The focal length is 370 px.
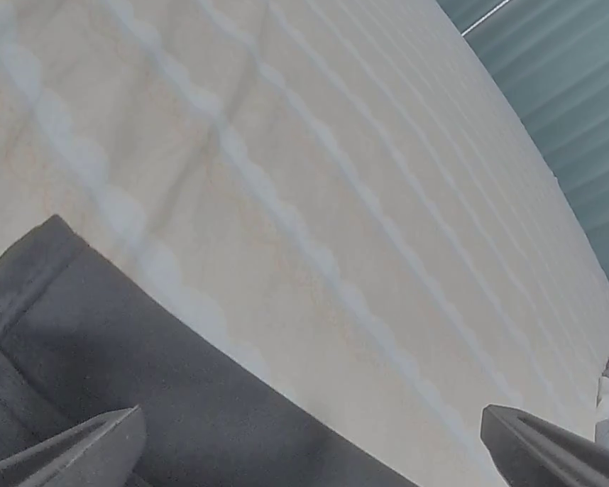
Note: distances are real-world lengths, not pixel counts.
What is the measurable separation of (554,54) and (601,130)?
343 millimetres

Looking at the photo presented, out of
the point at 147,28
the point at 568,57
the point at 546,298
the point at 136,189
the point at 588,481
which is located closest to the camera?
the point at 588,481

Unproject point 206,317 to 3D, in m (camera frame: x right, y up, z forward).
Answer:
(-0.041, -0.031, 0.150)

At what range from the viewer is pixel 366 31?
0.412 meters

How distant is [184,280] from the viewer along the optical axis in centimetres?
15.1

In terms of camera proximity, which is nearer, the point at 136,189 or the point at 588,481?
the point at 588,481

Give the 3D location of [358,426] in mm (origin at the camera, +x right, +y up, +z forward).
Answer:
(28, -94, 177)

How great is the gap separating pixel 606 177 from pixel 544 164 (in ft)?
1.728

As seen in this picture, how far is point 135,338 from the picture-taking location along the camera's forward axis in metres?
0.121

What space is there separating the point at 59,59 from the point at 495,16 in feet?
4.747

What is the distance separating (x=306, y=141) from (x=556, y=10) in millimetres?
1376

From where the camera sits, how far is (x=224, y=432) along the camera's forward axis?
12.7 centimetres

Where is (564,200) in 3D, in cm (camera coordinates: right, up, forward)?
(80.9, 13.2, 98.9)

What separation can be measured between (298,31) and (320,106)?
0.094 metres

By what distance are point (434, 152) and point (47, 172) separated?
35.4 centimetres

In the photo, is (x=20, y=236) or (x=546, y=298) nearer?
(x=20, y=236)

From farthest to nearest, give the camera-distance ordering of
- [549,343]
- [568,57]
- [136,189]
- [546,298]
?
1. [568,57]
2. [546,298]
3. [549,343]
4. [136,189]

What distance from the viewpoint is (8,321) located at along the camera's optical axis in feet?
0.305

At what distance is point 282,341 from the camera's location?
0.557ft

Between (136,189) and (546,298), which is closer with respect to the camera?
(136,189)

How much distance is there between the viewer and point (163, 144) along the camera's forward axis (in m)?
0.168

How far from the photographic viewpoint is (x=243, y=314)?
6.37 inches

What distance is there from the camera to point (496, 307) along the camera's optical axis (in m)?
0.335
